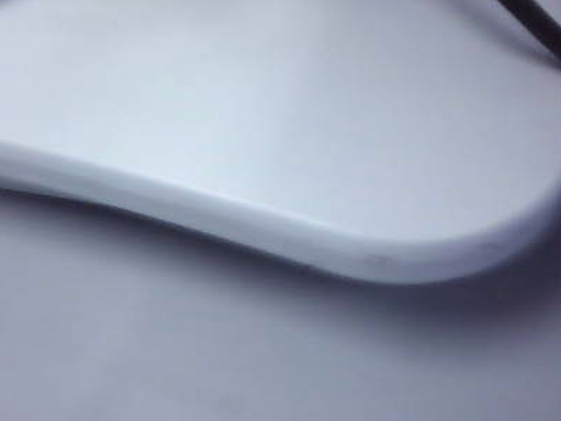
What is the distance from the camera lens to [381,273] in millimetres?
155

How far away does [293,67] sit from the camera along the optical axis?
0.677ft

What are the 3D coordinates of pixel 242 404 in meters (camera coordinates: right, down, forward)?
(-0.011, 0.055, 0.180)

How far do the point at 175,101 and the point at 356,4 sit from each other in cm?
7.9

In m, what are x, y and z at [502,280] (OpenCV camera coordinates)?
(0.072, 0.023, 0.210)

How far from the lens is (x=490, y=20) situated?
219 mm

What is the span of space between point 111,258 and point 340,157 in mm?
91

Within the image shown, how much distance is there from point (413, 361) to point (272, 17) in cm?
12.7

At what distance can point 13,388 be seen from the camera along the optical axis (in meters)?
0.184

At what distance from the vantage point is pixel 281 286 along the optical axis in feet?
0.681

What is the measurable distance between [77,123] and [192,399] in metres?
0.089

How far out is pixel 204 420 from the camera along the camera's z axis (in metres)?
0.177

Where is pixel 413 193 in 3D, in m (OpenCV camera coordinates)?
(0.034, -0.004, 0.165)

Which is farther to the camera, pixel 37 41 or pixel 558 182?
pixel 37 41

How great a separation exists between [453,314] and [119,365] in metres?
0.104

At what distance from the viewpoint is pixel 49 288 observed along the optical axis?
0.208 meters

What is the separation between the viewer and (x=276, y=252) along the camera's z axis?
161 millimetres

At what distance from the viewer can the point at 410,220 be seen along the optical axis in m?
0.159

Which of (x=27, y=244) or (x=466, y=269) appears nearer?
(x=466, y=269)
